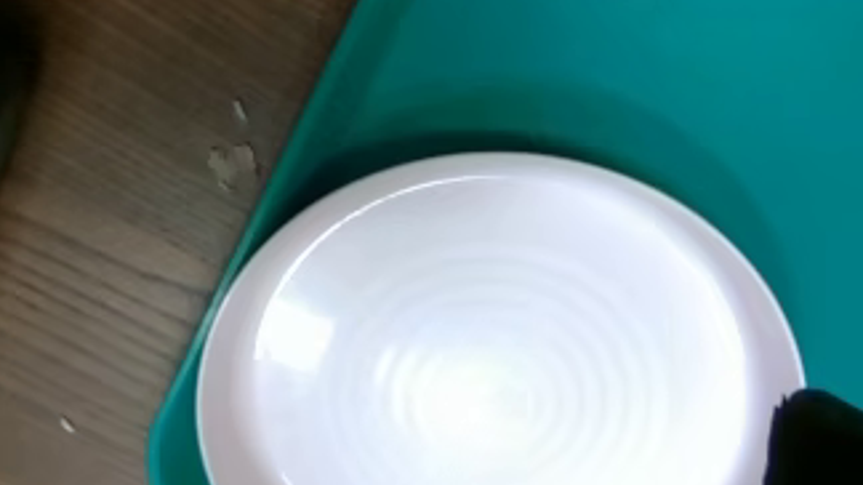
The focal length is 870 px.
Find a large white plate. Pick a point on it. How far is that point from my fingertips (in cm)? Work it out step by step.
Where the fingertips would meet: at (352, 424), depth ≈ 9.5 cm
Large white plate: at (502, 363), depth ≈ 28.5 cm
Forward = object depth - fingertip depth = 28.5 - 9.5 = 19.0 cm
Right of the fingertips ≈ 4.7 cm
Down from the fingertips ≈ 4.7 cm
Distance = √(forward² + right² + down²) = √(19.0² + 4.7² + 4.7²) = 20.1 cm
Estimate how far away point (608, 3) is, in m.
0.252
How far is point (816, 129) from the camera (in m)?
0.256
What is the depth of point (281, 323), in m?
0.284
